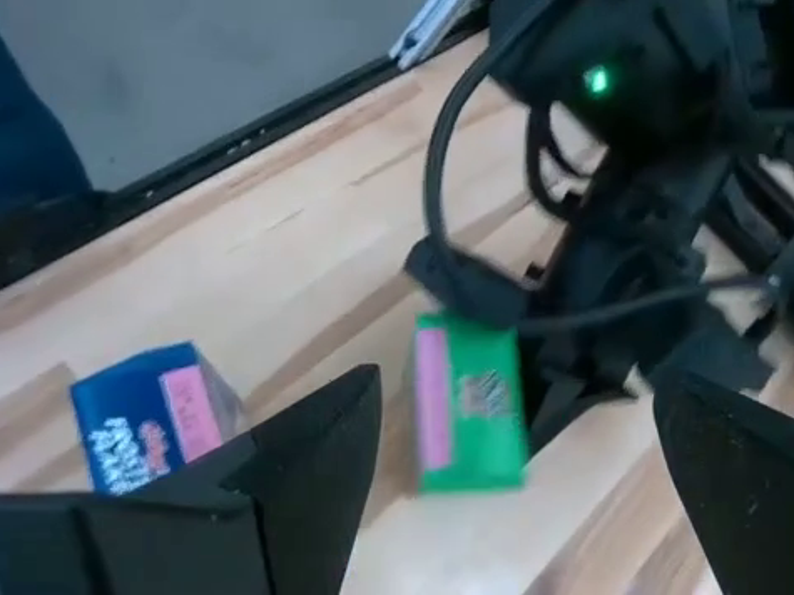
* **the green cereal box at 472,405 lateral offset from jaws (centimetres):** 0.9 left
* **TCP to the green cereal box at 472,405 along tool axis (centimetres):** 7.9
